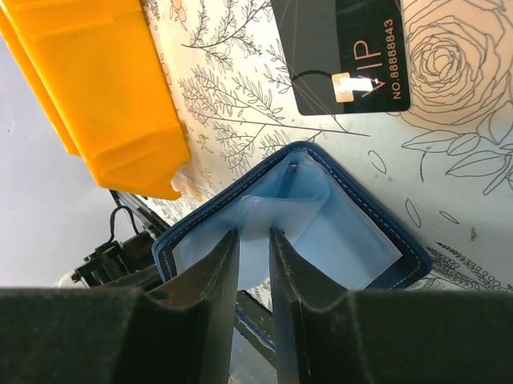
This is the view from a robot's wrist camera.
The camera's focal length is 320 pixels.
> To end up at the card holder at pixel <298, 192>, should the yellow bin at pixel <84, 54> be nudged left or right?
right
> Tell me: which way should the gripper move sideways to avoid the VIP credit card, left or right?
left
> Toward the card holder at pixel <298, 192>: does the VIP credit card go closer to the camera or farther from the camera?
farther
> Benchmarked against the yellow bin at pixel <84, 54>, is the VIP credit card farther or closer from the viewer's standpoint?
closer
